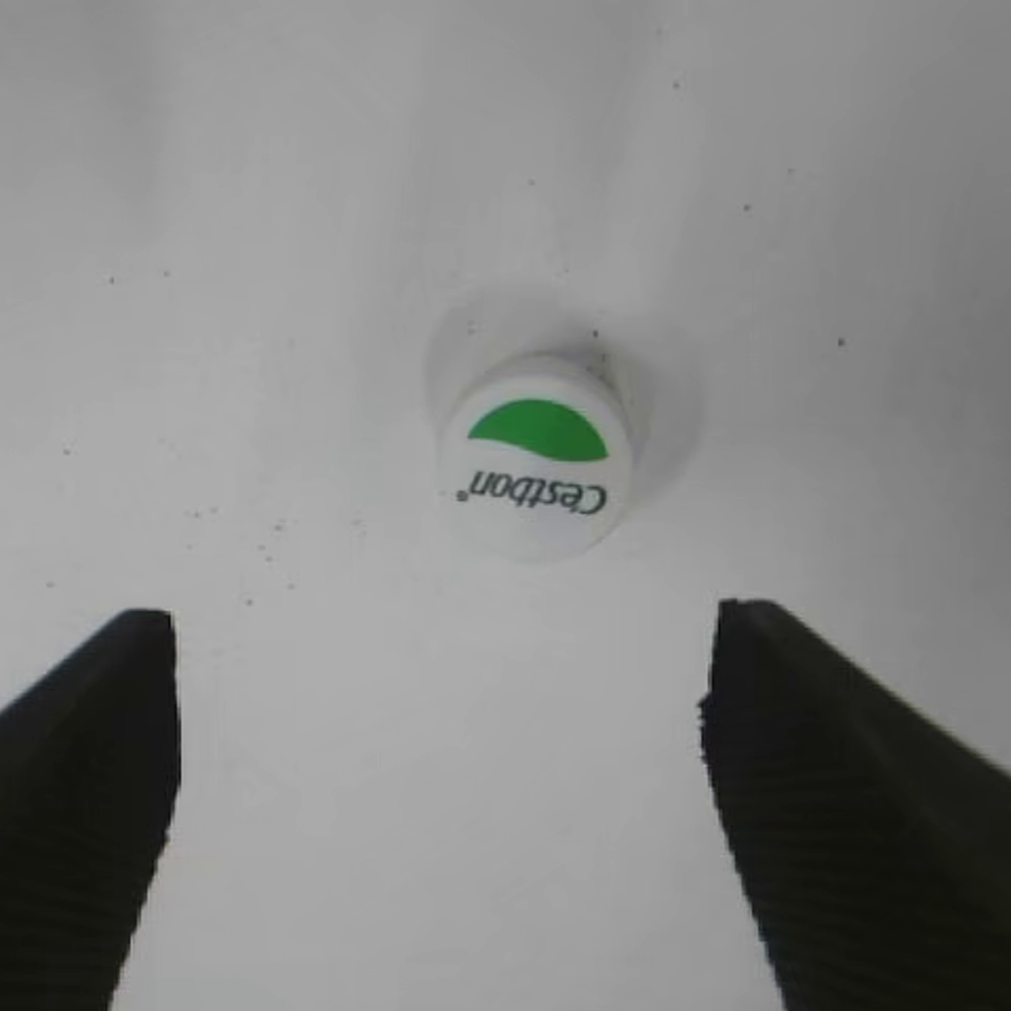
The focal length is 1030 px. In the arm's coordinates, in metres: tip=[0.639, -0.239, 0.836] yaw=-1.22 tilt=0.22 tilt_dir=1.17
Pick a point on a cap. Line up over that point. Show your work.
Cap: at (536, 451)
Where the gripper would land: (487, 548)
Gap right in the image ≈ 0.007 m
Gap up in the image ≈ 0.017 m
Image right, in the arm's axes = (cos(yaw), sin(yaw)) = (cos(-1.22), sin(-1.22)) = (0.344, -0.939)
Image up, in the arm's axes = (-sin(yaw), cos(yaw)) = (0.939, 0.344)
Move = gap right × image right + gap up × image up = 0.007 × (0.344, -0.939) + 0.017 × (0.939, 0.344) = (0.018, -0.001) m
Goal = tip + move = (0.639, -0.239) + (0.018, -0.001) = (0.657, -0.240) m
Distance to move = √(0.018² + (-0.001)²) = 0.018 m
Already lined up (within 0.02 m)? 0.018 < 0.02, so yes
